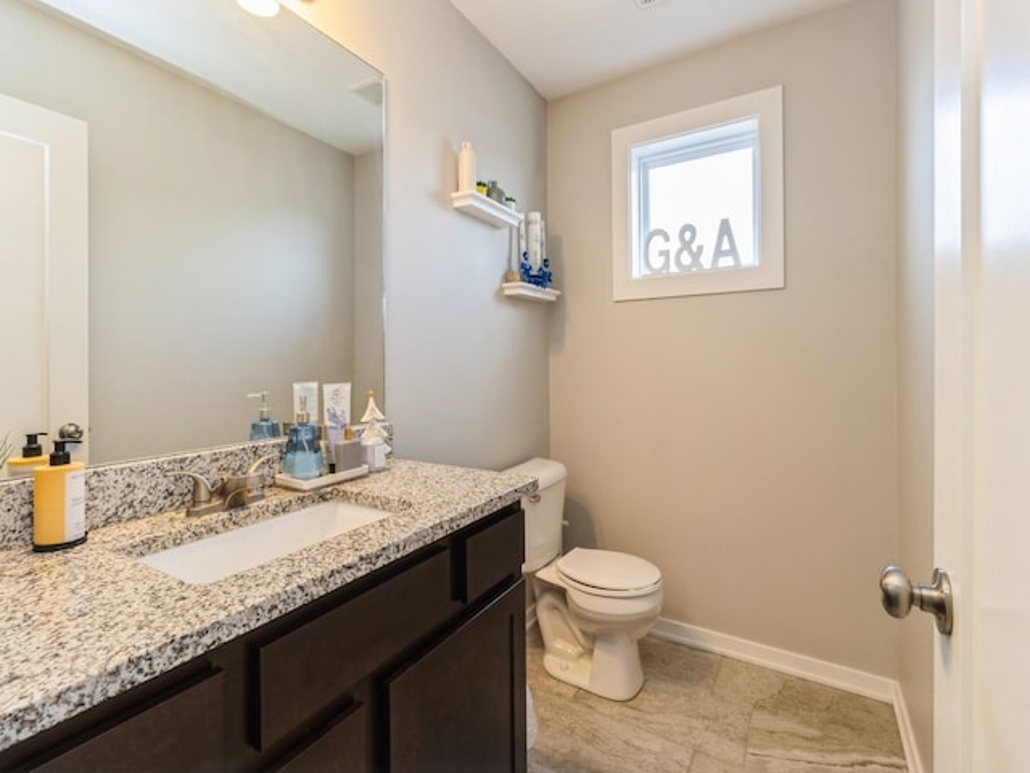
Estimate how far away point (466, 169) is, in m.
1.809
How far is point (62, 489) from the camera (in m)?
0.819
